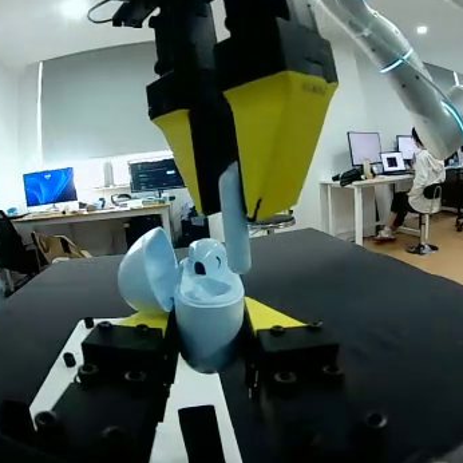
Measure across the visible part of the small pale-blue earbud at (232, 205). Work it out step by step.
Actual size: about 3.2 cm
Endpoints: (227, 168), (242, 273)
Size in pixels = sqrt((242 - 227)^2 + (273 - 168)^2) = 106 px
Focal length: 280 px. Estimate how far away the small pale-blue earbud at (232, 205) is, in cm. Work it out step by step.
Depth = focal length * actual size / size in pixels = 280 * 3.2 / 106 = 8.5 cm
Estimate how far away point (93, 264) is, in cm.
59.4
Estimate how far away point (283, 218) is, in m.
1.952
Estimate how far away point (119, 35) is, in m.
2.404
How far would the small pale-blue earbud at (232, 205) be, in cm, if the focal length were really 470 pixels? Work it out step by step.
Depth = focal length * actual size / size in pixels = 470 * 3.2 / 106 = 14.2 cm
